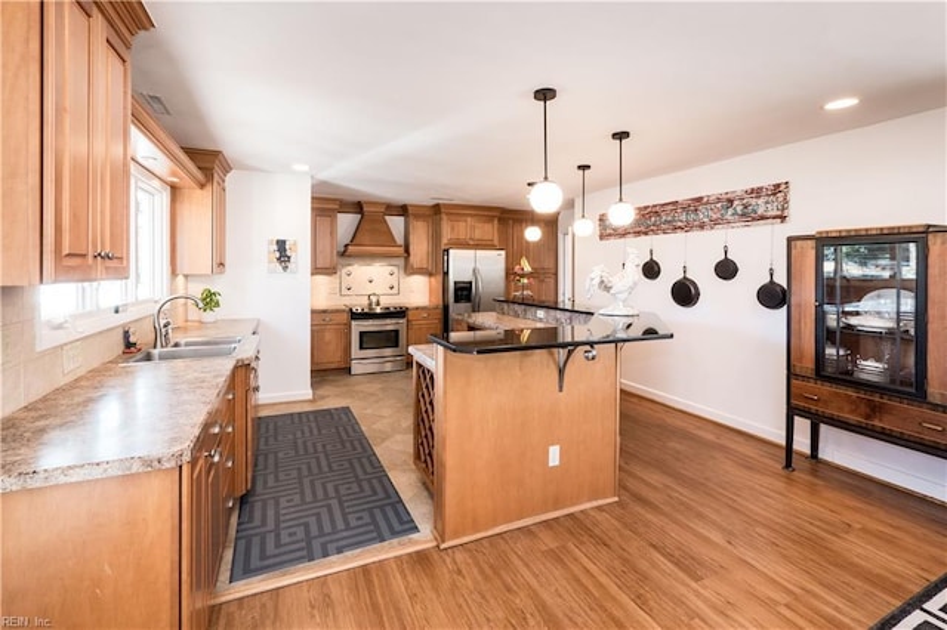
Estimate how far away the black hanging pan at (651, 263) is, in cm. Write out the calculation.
Opposite edges: (651, 249), (651, 280)
Physical size ≈ 34.9 cm
Size in pixels = 280 - 249 = 31 px
Focal length ≈ 450 px
Depth = focal length * physical size / size in pixels = 450 * 34.9 / 31 = 506.6 cm
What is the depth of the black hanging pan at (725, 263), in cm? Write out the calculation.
Opposite edges: (726, 245), (726, 281)
Physical size ≈ 33.4 cm
Size in pixels = 281 - 245 = 36 px
Depth = focal length * physical size / size in pixels = 450 * 33.4 / 36 = 417.5 cm
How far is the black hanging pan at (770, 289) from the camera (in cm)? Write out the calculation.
Opposite edges: (771, 266), (771, 310)
Physical size ≈ 36.6 cm
Size in pixels = 310 - 266 = 44 px
Depth = focal length * physical size / size in pixels = 450 * 36.6 / 44 = 374.3 cm
